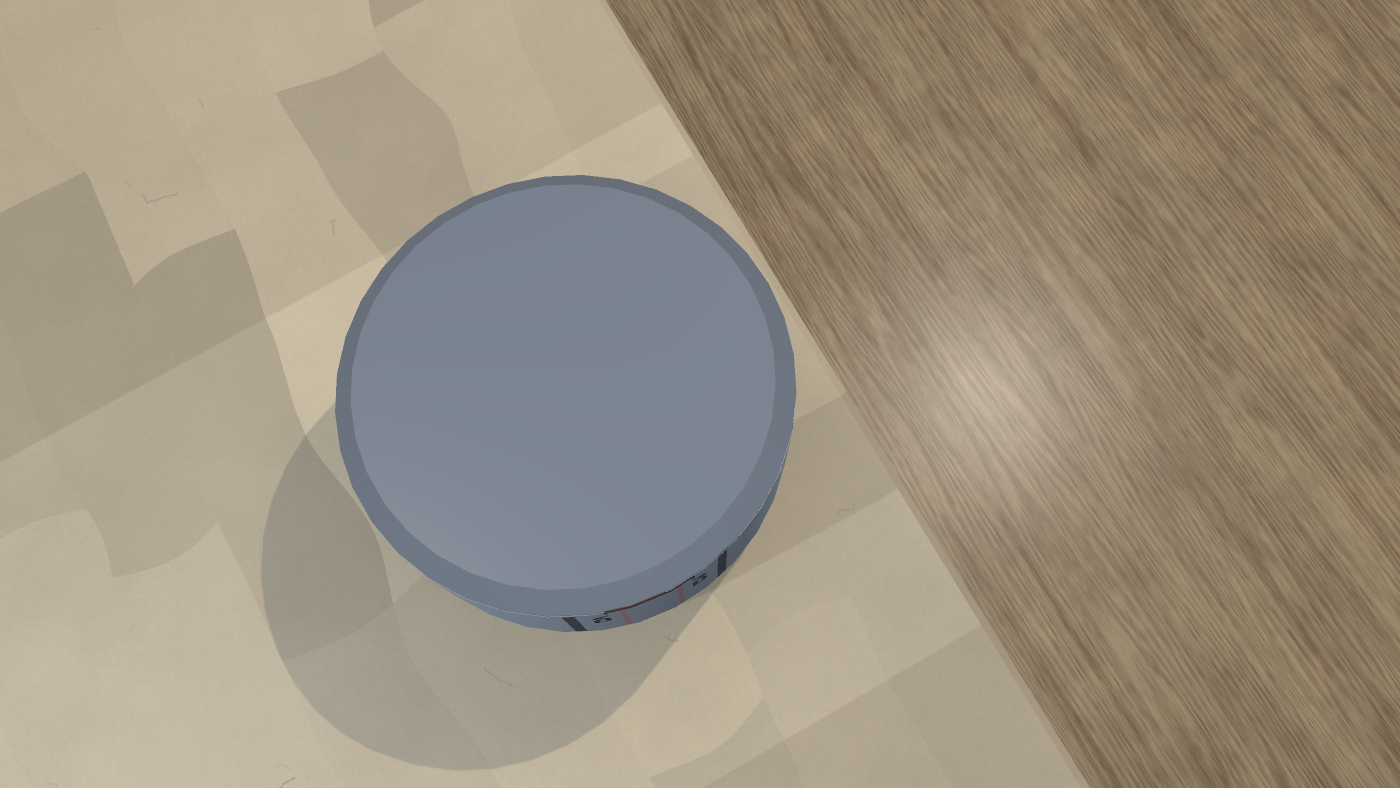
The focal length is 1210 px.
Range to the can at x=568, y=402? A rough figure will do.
Estimated at 22 cm.
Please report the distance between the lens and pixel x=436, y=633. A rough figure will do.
I'd estimate 24 cm.
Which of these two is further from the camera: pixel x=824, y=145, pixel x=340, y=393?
Farther: pixel x=824, y=145
